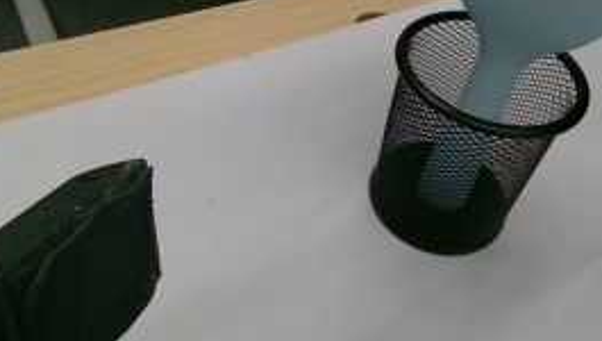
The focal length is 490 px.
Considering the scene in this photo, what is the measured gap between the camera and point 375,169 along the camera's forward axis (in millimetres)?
278

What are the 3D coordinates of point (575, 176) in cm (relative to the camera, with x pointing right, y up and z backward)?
(18.5, -0.4, -31.3)

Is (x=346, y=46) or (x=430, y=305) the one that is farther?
(x=346, y=46)

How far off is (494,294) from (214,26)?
313mm

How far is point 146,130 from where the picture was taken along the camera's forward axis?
31.4 cm

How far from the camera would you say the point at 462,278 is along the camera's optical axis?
0.257 meters

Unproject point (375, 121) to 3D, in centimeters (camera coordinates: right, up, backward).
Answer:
(5.2, 3.3, -33.3)

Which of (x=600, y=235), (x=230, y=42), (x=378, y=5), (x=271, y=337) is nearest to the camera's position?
(x=271, y=337)

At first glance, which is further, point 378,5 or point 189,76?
point 378,5

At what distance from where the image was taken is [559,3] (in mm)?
175

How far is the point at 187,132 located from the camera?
1.035 feet

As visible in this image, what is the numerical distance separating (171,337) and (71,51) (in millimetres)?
260

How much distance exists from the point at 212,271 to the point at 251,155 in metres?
0.082

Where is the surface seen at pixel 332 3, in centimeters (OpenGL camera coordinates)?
(3.1, 15.9, -47.1)

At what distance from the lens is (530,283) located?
25.7cm

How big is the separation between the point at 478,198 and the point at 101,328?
19.4cm

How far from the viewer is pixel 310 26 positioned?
17.46 inches

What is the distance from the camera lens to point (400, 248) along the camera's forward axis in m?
0.267

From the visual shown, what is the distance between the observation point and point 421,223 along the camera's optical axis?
0.256 m

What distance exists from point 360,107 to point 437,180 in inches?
4.84

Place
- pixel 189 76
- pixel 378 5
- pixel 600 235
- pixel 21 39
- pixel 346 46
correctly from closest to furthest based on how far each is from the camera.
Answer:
pixel 600 235, pixel 189 76, pixel 346 46, pixel 378 5, pixel 21 39

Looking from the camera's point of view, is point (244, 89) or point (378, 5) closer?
point (244, 89)

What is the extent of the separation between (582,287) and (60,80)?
36.8cm
